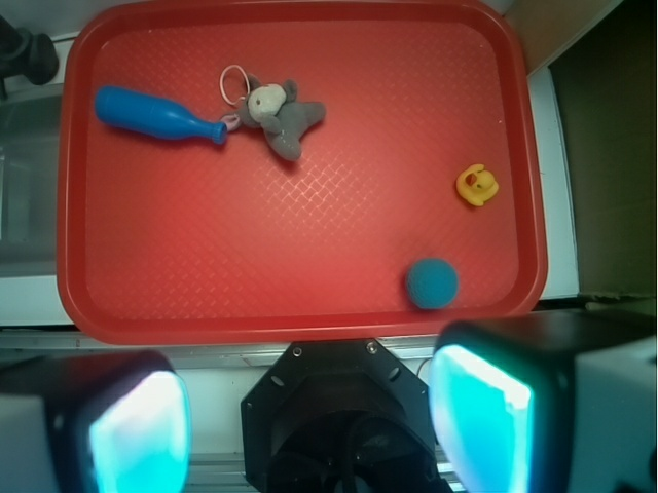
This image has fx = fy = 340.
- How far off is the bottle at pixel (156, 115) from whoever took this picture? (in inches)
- ~10.2 in
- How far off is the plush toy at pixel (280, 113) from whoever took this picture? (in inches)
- ~9.8 in
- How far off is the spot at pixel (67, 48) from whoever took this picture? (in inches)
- ~11.4 in
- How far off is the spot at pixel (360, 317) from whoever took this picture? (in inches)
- ~10.7 in
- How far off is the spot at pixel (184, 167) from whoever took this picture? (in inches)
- ~11.1 in
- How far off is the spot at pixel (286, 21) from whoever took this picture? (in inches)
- ~11.5 in
